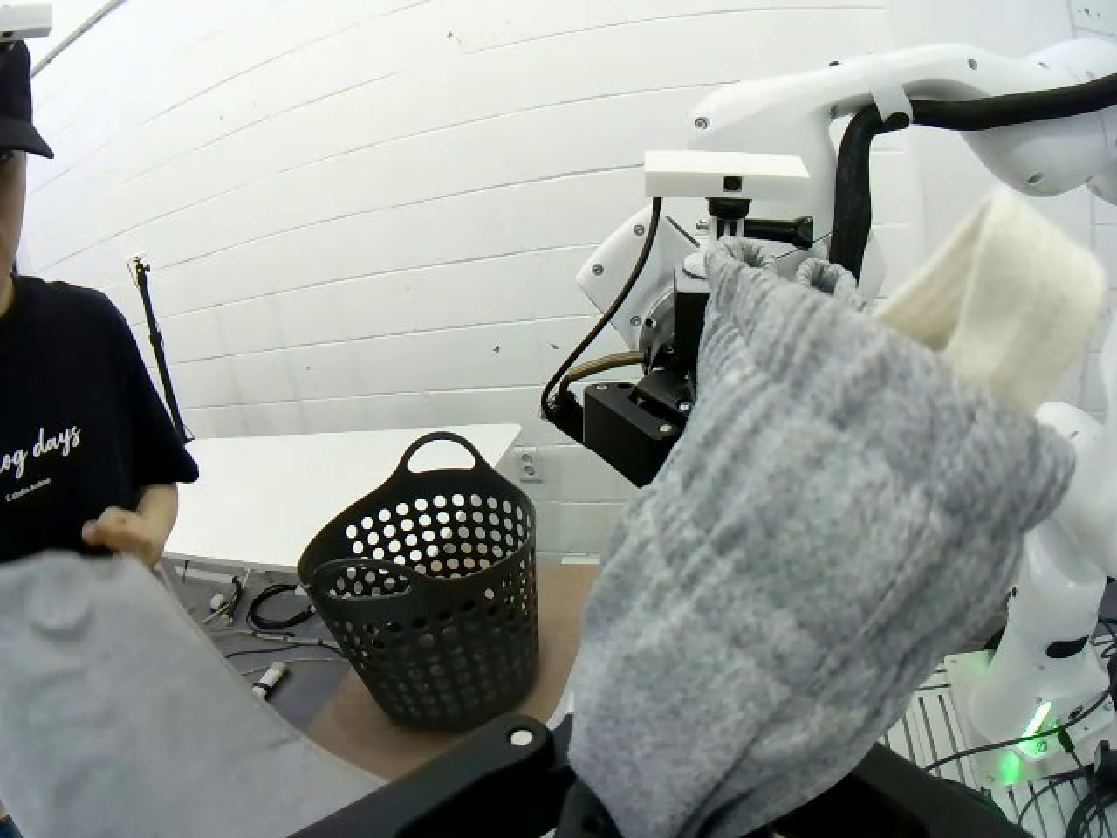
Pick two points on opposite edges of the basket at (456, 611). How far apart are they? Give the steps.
True span ≈ 27.8 cm
Edges: (359, 501), (531, 684)
Span in the image = √((531 - 359)² + (684 - 501)²) = 251 px
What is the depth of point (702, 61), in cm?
141.1
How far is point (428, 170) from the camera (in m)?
1.663
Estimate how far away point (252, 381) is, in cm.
201.6
